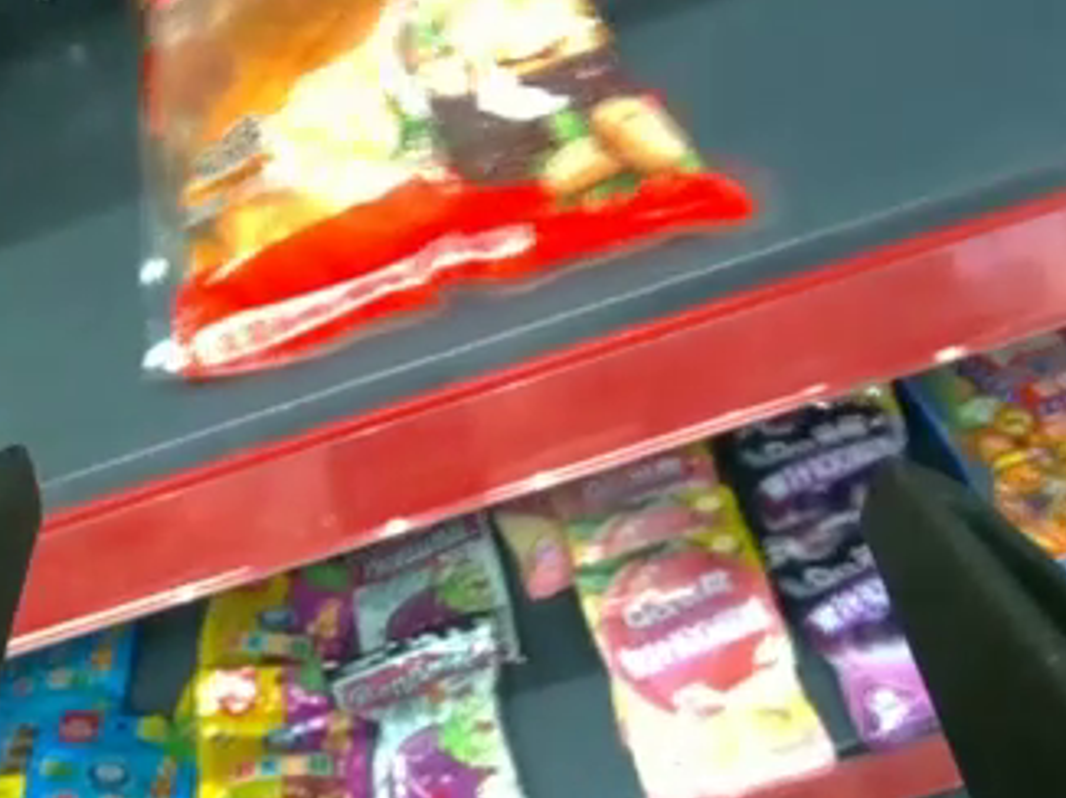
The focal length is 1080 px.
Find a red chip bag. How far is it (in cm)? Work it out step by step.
Pixel: (413, 142)
Edge pixels: (151, 154), (687, 145)
Size in the image = √((687 - 151)² + (154 - 145)²) = 536 px
Real size ≈ 16.3 cm
Depth = focal length · real size / size in the image = 1080 · 16.3 / 536 = 32.8 cm
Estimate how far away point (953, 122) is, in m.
0.32
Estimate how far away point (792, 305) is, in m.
0.30
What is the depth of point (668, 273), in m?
0.31
